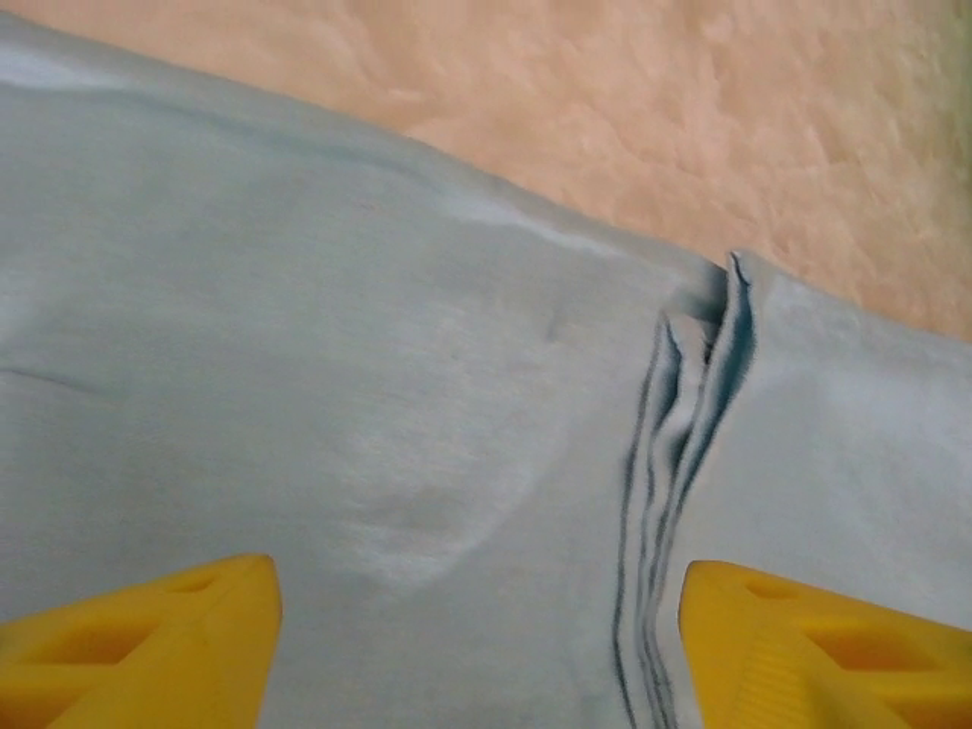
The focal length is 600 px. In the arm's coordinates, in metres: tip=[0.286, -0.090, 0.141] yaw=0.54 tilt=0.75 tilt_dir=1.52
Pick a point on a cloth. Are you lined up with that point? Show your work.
Cloth: pixel (298, 337)
Going straight down, the gripper lands at: (310, 515)
Offset right in the picture ≈ -0.007 m
Offset up in the picture ≈ 0.062 m
Picture right, in the arm's axes = (cos(yaw), sin(yaw)) = (cos(0.54), sin(0.54)) = (0.858, 0.514)
Picture up, in the arm's axes = (-sin(yaw), cos(yaw)) = (-0.514, 0.858)
Move = offset right * picture right + offset up * picture up = -0.007 * (0.858, 0.514) + 0.062 * (-0.514, 0.858) = (-0.038, 0.050) m
Target = tip + move = (0.286, -0.090) + (-0.038, 0.050) = (0.248, -0.040) m
Length of the move = sqrt((-0.038)^2 + 0.050^2) = 0.063 m
Lined up (within 0.02 m)? 0.063 >= 0.02, so no
